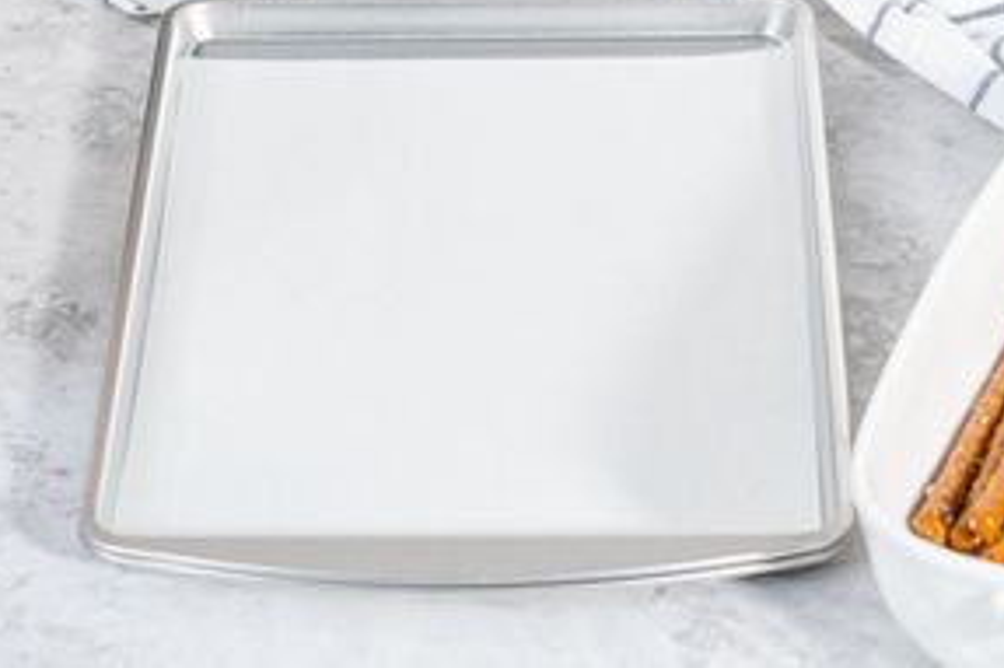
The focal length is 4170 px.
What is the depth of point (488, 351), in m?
1.558
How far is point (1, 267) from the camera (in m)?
1.629
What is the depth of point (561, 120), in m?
1.677
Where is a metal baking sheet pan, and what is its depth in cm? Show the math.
Location: (477, 295)
Opposite edges: (120, 330), (827, 260)
Size in the image = √((827 − 120)² + (330 − 260)²) = 710 px
Physical size ≈ 26.9 cm
Distance from the camera = focal length × physical size / size in the image = 4170 × 26.9 / 710 = 158.0 cm
